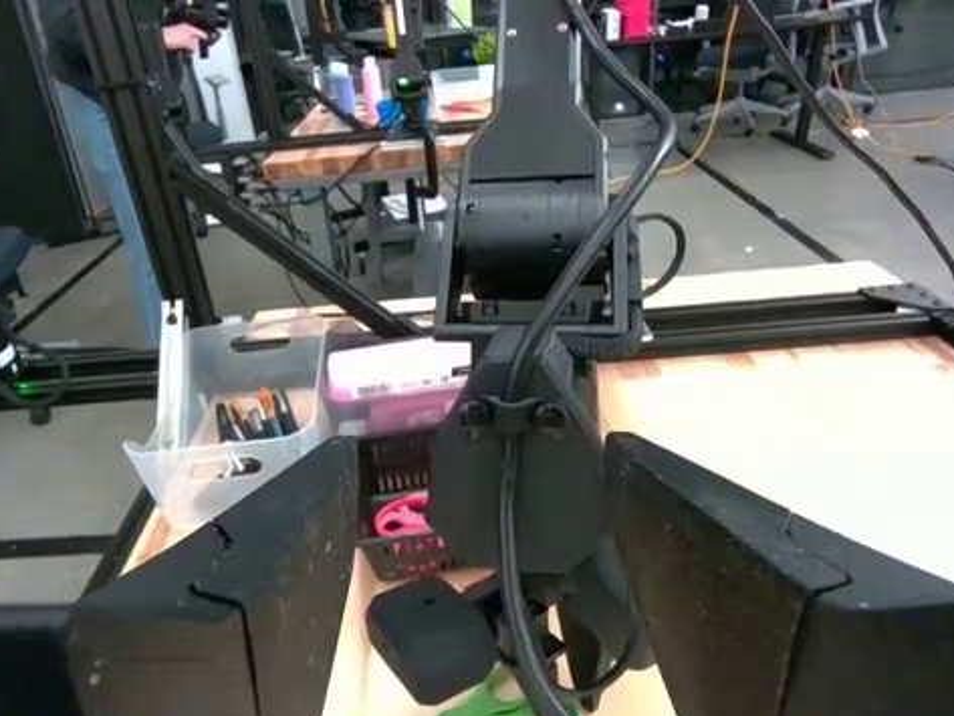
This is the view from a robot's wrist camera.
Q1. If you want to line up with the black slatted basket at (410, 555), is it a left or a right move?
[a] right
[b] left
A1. [b] left

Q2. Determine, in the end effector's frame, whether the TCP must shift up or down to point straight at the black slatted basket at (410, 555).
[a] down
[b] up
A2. [a] down

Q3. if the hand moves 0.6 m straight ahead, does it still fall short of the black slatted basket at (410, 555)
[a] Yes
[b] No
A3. [b] No

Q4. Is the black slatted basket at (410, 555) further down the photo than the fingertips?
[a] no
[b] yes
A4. [b] yes

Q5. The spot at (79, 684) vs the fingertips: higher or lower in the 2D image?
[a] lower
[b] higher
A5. [a] lower

